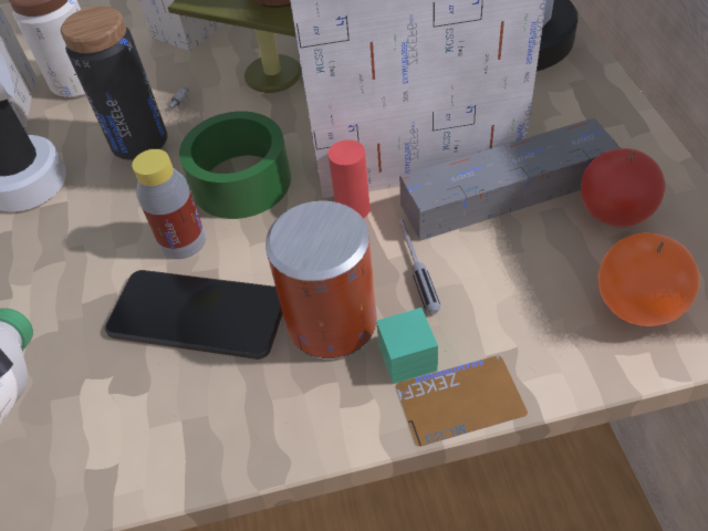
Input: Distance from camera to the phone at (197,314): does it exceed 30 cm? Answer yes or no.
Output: yes
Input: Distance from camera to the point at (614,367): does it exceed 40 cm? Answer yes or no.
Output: yes
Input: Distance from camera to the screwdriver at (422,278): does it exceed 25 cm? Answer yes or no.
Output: yes
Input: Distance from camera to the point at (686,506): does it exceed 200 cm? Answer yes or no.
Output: no
